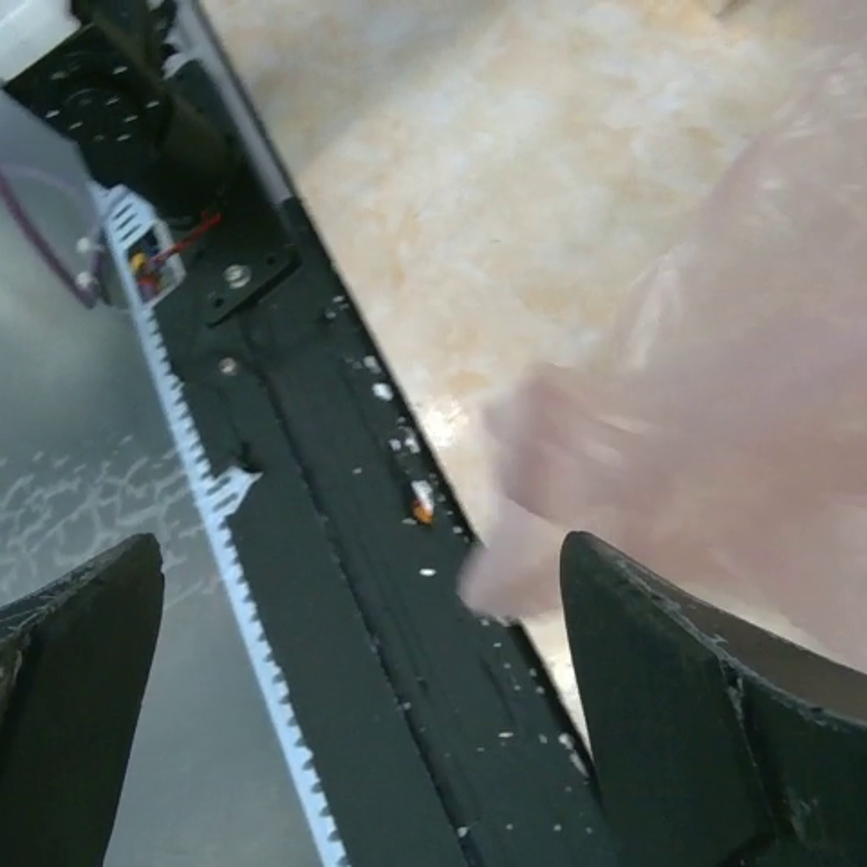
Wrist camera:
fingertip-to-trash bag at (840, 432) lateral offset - 18 cm right
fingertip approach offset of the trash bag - 11 cm
